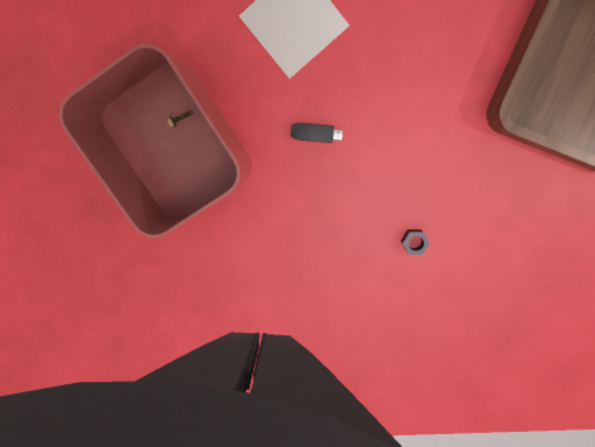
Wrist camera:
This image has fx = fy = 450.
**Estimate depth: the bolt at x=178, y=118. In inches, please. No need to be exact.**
about 14 inches

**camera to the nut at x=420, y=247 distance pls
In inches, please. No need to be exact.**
about 15 inches

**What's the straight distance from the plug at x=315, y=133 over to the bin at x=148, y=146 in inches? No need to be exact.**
about 5 inches

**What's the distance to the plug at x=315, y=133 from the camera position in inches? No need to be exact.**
about 14 inches

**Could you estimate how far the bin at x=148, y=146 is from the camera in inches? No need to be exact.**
about 14 inches

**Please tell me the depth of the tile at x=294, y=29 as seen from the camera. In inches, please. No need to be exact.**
about 14 inches

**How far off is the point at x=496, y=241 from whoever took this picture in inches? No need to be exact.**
about 15 inches

